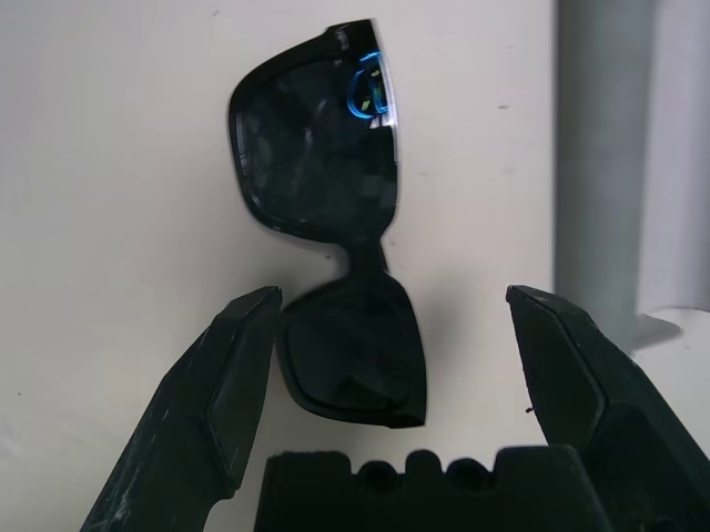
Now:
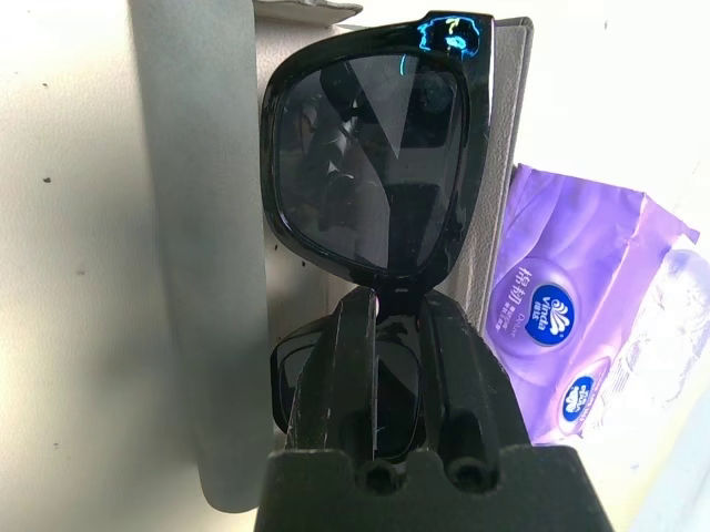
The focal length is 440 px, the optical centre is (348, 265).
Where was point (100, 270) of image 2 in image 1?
[516, 169]
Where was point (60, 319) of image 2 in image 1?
[493, 202]
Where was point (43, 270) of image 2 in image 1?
[490, 166]
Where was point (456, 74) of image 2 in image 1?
moved
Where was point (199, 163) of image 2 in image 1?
[608, 76]
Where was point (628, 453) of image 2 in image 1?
out of view
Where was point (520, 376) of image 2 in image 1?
out of view
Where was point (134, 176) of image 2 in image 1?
[541, 103]
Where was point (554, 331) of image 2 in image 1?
out of view
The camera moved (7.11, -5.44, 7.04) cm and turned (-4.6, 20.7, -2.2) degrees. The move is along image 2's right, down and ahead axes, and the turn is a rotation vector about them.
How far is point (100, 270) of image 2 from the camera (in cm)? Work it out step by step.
Match in image 1: (516, 169)
Lens distortion: small
Without the rotation = (516, 169) rotated by (4.6, -20.7, 2.2) degrees = (355, 142)
Parallax in x = 355 - 100 = 255 px
Pixels from centre = 355 - 348 = 7 px
Depth = (focal length * move right - pixels from centre * move ahead) / parallax = (440 * 7.11 - 7 * 7.04) / 255 = (3128.4 - 49.28) / 255 = 3079.12 / 255 = 12.1 cm
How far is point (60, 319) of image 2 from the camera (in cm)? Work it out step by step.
Match in image 1: (493, 202)
Lens distortion: small
Without the rotation = (493, 202) rotated by (4.6, -20.7, 2.2) degrees = (333, 172)
Parallax in x = 333 - 60 = 273 px
Pixels from centre = 333 - 348 = -15 px
Depth = (focal length * move right - pixels from centre * move ahead) / parallax = (440 * 7.11 - (-15) * 7.04) / 273 = (3128.4 - (-105.6)) / 273 = 3234 / 273 = 11.8 cm
